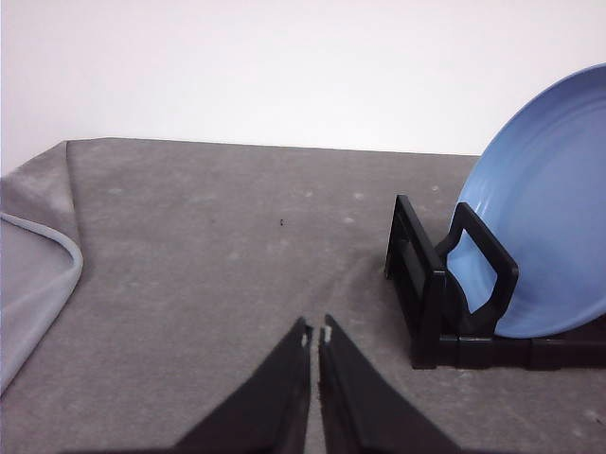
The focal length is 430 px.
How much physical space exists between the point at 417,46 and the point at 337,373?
26.12 inches

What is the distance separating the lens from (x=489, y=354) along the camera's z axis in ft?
0.98

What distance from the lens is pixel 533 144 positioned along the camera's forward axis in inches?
14.44

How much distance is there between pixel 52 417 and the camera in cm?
25.6

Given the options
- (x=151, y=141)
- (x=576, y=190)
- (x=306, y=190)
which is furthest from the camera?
(x=151, y=141)

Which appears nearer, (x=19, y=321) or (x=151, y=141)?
(x=19, y=321)

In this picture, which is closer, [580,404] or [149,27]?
[580,404]

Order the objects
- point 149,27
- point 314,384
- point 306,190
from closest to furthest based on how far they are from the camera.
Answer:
point 314,384 → point 306,190 → point 149,27

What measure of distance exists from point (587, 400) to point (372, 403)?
0.28 m

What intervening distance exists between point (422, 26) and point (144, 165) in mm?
464

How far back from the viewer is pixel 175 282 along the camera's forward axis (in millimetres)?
383

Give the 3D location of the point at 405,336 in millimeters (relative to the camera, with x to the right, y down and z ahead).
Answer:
(70, 86, 336)

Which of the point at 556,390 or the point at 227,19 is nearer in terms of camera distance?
the point at 556,390

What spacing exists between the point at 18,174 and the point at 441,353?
23.08 inches

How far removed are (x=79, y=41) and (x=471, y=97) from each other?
618 mm

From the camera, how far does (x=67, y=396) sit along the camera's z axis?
27.0 centimetres

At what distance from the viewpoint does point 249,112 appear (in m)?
0.71

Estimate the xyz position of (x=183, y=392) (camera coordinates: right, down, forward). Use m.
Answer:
(-0.084, 0.107, 0.276)

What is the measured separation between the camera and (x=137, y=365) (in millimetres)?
295

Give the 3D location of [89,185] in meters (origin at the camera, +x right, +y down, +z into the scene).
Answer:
(-0.294, -0.053, 0.563)

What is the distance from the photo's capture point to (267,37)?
25.87 inches

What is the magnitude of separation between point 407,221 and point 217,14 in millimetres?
484

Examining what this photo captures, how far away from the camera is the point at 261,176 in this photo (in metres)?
0.62
